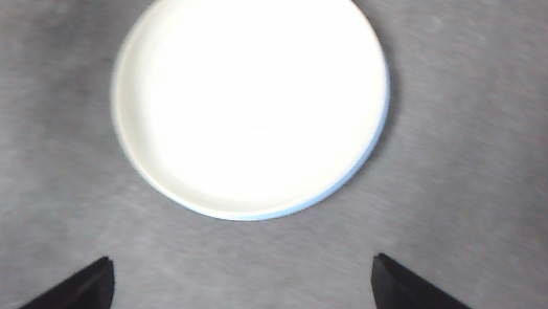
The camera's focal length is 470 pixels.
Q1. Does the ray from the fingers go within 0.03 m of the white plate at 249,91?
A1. Yes

